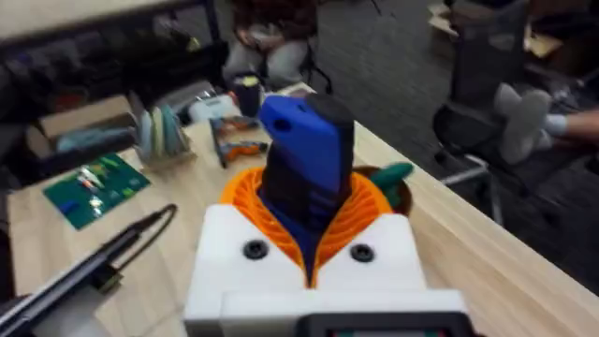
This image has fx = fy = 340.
Seen from the camera, the surface at (x=327, y=194) lies at a depth of 161 mm.
The camera's distance to the surface at (x=187, y=245) comes out to 626 mm.
The depth of the surface at (x=63, y=143) is 1071 mm.
Checking the surface at (x=553, y=124) against the surface at (x=167, y=272), the farther from the camera turns out to be the surface at (x=553, y=124).
The distance from the camera to the surface at (x=368, y=29) exceeds that to the surface at (x=346, y=71) by 643 mm.
The distance from the surface at (x=187, y=245) to the surface at (x=346, y=71) is 2617 mm.
The distance from the surface at (x=167, y=272) to the surface at (x=368, y=29) is 3569 mm.
